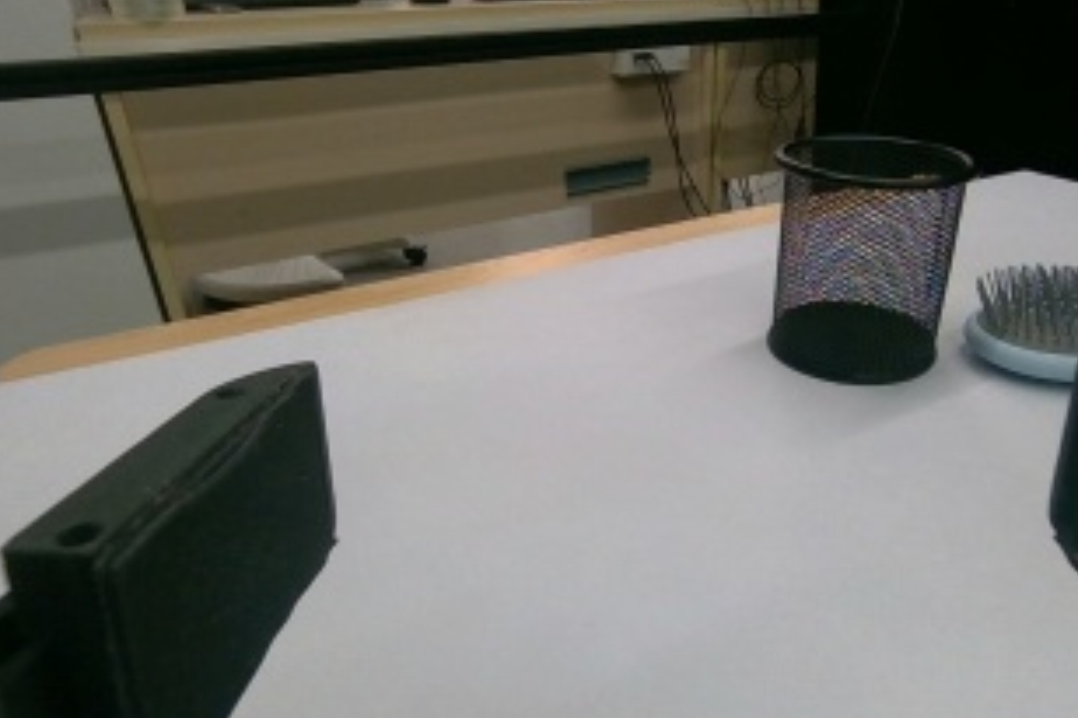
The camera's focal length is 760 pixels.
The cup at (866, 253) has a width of 7.5 cm.
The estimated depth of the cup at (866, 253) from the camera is 32.8 cm.
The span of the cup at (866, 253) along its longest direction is 12.5 cm.
